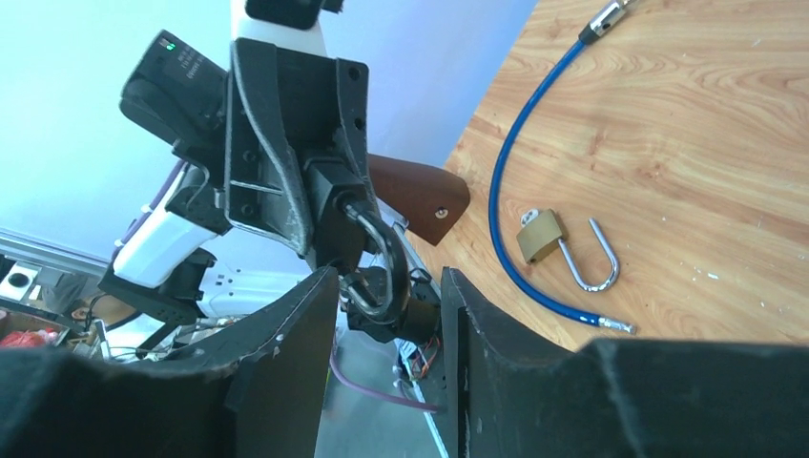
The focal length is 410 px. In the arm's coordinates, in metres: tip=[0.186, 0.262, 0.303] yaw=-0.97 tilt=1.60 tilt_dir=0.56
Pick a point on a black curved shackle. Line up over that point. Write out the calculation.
Black curved shackle: pixel (394, 300)
Where the gripper would land: (396, 281)
Offset right in the image ≈ -0.009 m
Offset up in the image ≈ -0.001 m
Image right, in the arm's axes = (cos(yaw), sin(yaw)) = (cos(-0.97), sin(-0.97)) = (0.565, -0.825)
Image up, in the arm's axes = (-sin(yaw), cos(yaw)) = (0.825, 0.565)
Move = offset right · image right + offset up · image up = -0.009 · (0.565, -0.825) + (-0.001) · (0.825, 0.565) = (-0.006, 0.007) m
New position = tip + move = (0.186, 0.262) + (-0.006, 0.007) = (0.180, 0.269) m
Distance to move = √((-0.006)² + 0.007²) = 0.009 m
Lined up to begin with (within 0.02 m)? 0.009 < 0.02, so yes
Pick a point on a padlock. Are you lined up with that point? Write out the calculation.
Padlock: pixel (540, 233)
Where the gripper would land: (396, 281)
Offset right in the image ≈ -0.100 m (measured parallel to the ground, though from here the point appears right of the landing spot)
Offset up in the image ≈ 0.232 m
Image right, in the arm's axes = (cos(yaw), sin(yaw)) = (cos(-0.97), sin(-0.97)) = (0.565, -0.825)
Image up, in the arm's axes = (-sin(yaw), cos(yaw)) = (0.825, 0.565)
Move = offset right · image right + offset up · image up = -0.100 · (0.565, -0.825) + 0.232 · (0.825, 0.565) = (0.135, 0.214) m
New position = tip + move = (0.186, 0.262) + (0.135, 0.214) = (0.321, 0.476) m
Distance to move = √(0.135² + 0.214²) = 0.253 m
Lined up (within 0.02 m)? 0.253 ≥ 0.02, so no
